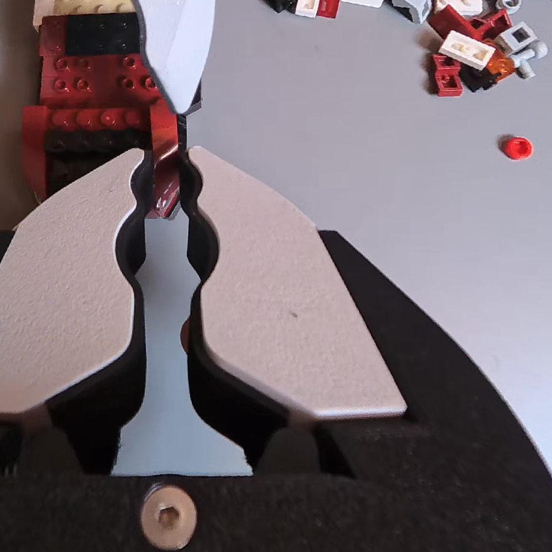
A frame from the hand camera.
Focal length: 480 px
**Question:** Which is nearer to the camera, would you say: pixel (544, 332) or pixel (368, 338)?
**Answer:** Pixel (368, 338).

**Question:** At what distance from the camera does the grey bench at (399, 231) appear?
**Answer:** I'd estimate 184mm.

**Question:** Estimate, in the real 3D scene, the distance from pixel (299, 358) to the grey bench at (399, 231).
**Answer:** Straight line: 119mm.

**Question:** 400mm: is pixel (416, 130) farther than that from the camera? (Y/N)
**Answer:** N

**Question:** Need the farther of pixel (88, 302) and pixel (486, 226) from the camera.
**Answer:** Pixel (486, 226) is more distant.

